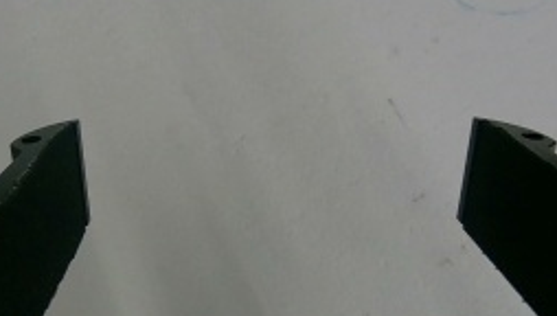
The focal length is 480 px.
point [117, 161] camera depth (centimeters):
19.6
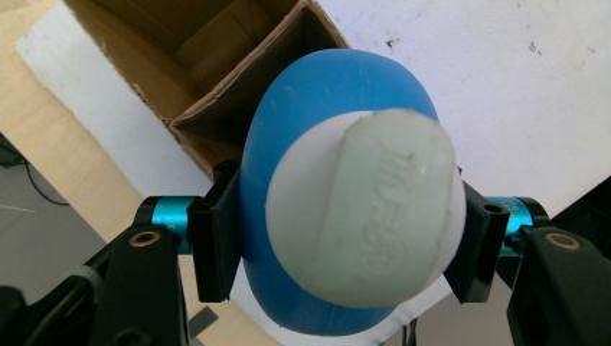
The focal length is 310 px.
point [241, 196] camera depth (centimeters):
8.7
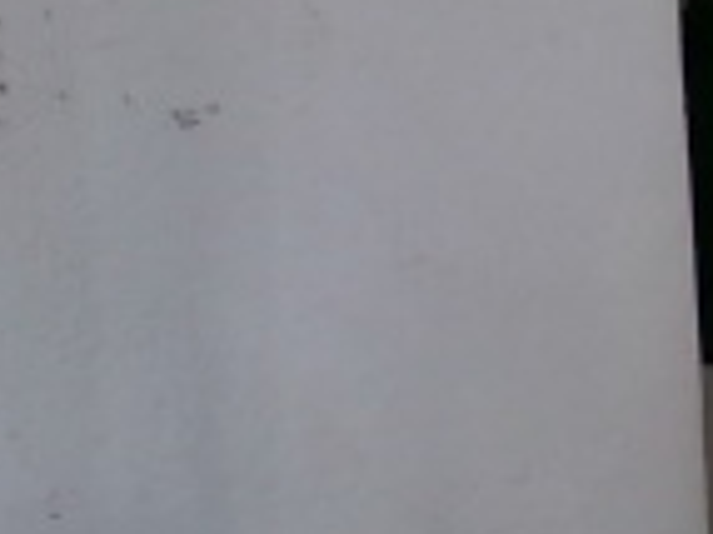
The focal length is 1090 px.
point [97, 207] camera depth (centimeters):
36.2
